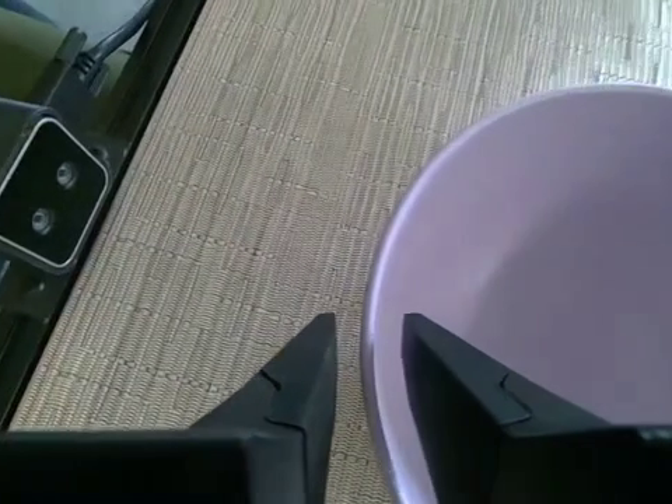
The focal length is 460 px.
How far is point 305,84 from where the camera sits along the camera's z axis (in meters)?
0.213

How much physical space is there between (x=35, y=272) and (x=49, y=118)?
0.184ft

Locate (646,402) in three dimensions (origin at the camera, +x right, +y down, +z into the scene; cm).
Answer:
(10.4, 5.0, 15.2)

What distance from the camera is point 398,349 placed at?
11.6 cm

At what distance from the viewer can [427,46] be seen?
0.733ft

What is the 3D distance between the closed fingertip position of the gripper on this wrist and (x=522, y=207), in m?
0.069

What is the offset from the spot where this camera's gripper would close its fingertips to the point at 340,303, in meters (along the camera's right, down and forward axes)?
(-0.007, 0.001, 0.070)

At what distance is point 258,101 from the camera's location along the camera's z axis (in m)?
0.209

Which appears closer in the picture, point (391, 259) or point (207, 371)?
point (391, 259)

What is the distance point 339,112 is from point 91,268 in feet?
0.411

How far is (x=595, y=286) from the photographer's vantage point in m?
0.155

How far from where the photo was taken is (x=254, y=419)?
0.195 feet

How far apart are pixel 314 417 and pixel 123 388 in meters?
0.127

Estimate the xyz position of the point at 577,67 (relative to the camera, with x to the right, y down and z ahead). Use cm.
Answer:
(11.8, -9.0, 22.3)

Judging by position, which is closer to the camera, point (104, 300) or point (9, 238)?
point (9, 238)

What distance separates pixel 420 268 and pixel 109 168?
5.35 inches

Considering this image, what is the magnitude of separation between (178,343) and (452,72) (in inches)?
6.87

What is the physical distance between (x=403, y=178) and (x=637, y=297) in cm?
9.7

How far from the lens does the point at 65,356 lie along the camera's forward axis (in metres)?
0.168

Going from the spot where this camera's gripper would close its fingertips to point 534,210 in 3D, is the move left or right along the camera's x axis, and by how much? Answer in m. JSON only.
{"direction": "right", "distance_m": 0.054}

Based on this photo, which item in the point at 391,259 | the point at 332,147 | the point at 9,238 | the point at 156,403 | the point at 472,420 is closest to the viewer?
the point at 472,420

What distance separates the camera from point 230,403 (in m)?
0.064

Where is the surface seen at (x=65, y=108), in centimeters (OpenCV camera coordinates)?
(-9.7, -5.2, 16.0)

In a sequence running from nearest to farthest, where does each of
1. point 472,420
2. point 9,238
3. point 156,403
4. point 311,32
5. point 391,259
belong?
point 472,420, point 391,259, point 9,238, point 156,403, point 311,32

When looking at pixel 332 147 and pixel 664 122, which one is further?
pixel 332 147

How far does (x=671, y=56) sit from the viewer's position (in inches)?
8.98

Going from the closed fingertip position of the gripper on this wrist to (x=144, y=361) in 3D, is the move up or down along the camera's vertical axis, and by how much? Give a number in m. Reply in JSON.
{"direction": "down", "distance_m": 0.022}
